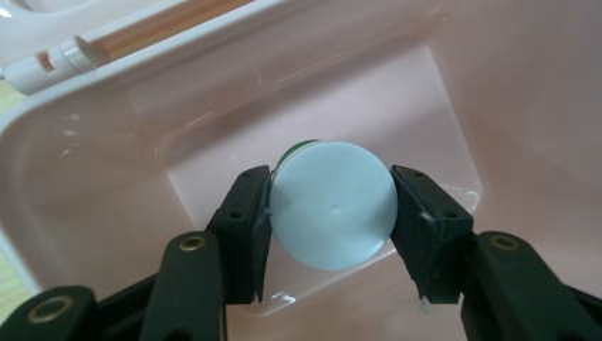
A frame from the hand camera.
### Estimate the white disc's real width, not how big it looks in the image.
About 3.7 cm, judging by the image.

